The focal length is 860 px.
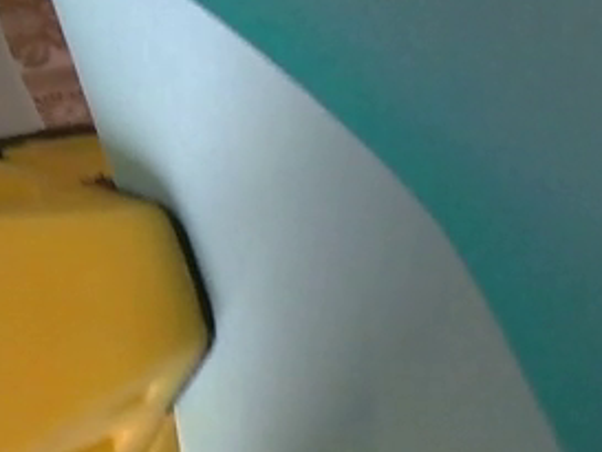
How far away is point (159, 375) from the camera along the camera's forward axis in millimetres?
89

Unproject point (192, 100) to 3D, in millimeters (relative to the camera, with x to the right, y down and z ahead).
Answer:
(-9, -11, 80)

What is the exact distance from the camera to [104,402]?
0.288 feet

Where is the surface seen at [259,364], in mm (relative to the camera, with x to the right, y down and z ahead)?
(-4, 13, 82)

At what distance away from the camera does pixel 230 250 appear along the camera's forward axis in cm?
8.1

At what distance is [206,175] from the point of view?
3.21 inches

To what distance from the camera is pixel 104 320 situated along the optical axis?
8.8 centimetres

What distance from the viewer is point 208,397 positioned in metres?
0.092

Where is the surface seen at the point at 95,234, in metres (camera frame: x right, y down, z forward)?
(-0.019, 0.001, 0.089)

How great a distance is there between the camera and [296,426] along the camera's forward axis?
0.261ft

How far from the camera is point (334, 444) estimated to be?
0.076 meters

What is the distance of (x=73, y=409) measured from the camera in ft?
0.288
